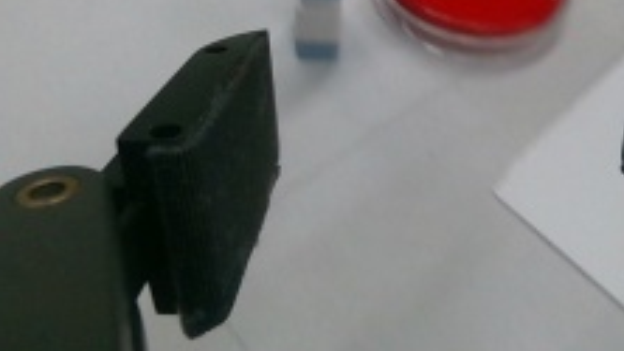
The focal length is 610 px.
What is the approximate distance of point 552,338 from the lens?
16.8 centimetres

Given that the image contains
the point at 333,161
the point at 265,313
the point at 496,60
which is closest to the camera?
the point at 265,313

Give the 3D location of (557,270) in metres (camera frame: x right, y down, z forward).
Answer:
(0.075, 0.029, 0.178)

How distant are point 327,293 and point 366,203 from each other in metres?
0.031

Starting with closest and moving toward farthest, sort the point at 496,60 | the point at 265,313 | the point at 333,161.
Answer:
the point at 265,313 → the point at 333,161 → the point at 496,60

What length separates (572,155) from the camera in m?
0.200

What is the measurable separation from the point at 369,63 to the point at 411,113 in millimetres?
26

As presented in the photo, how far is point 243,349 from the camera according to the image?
0.168 metres

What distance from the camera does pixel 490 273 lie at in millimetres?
178

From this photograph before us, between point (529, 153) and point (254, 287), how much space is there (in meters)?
0.100

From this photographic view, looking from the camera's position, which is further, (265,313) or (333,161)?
(333,161)

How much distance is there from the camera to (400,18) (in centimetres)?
22.5

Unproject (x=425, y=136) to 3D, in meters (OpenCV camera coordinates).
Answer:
(0.039, -0.013, 0.204)

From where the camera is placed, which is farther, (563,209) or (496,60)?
(496,60)

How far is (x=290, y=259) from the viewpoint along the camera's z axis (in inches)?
7.11

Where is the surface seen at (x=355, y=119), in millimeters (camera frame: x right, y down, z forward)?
(15, -19, 207)

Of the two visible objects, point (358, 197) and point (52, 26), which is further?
point (52, 26)

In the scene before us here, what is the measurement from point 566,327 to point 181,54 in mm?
155

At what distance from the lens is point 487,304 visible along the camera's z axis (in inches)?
6.82

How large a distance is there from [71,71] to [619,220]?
187mm

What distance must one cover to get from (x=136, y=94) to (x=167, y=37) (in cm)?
2.7

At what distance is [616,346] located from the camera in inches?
6.54

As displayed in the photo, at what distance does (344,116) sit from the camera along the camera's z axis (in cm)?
20.8
